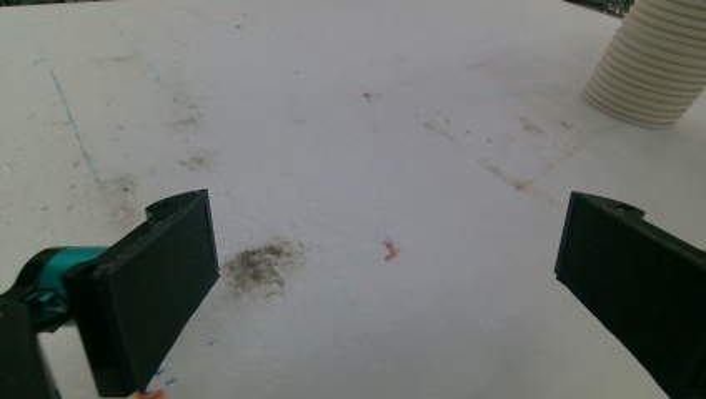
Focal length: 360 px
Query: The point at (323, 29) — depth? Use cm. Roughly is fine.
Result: 37 cm.
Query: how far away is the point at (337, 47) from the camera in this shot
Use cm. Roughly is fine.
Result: 33 cm.
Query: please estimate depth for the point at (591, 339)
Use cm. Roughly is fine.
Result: 14 cm.
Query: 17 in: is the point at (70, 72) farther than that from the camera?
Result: No.
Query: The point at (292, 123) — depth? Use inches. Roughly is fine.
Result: 9 in.
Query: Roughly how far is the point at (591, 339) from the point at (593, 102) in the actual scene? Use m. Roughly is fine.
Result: 0.24 m.
